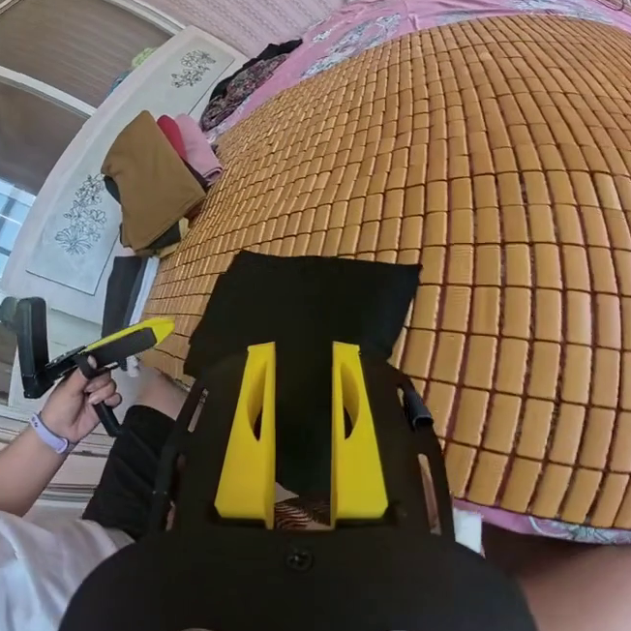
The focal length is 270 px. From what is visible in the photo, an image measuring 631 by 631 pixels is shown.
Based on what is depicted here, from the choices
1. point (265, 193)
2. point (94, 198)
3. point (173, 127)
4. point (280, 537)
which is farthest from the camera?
point (94, 198)

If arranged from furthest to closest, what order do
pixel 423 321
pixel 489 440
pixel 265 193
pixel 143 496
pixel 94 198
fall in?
1. pixel 94 198
2. pixel 265 193
3. pixel 143 496
4. pixel 423 321
5. pixel 489 440

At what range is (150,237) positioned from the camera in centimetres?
58.1

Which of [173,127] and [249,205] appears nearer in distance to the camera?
[249,205]

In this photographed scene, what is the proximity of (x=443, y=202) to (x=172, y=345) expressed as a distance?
490mm

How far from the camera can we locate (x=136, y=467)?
315 mm

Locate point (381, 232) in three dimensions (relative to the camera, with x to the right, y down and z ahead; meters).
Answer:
(0.066, -0.083, 0.264)

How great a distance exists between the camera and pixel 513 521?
5.02 inches

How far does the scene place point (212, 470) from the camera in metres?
0.061

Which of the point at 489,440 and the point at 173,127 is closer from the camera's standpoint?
the point at 489,440

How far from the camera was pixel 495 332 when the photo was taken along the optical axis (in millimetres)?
168

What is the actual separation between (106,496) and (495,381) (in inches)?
18.69

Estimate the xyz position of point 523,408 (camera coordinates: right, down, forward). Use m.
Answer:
(0.136, 0.056, 0.140)

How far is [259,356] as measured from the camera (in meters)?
0.104

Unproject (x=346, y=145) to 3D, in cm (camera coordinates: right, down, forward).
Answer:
(4.8, -25.2, 36.4)

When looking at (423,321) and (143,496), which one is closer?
(423,321)

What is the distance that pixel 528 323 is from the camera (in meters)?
0.155

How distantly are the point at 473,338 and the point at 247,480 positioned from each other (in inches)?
7.02

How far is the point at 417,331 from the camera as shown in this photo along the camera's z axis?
0.207 metres

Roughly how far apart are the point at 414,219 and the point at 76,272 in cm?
123.3

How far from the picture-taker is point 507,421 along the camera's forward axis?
0.471ft

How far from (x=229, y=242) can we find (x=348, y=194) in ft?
0.770

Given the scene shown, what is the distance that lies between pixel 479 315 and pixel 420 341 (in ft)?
0.161
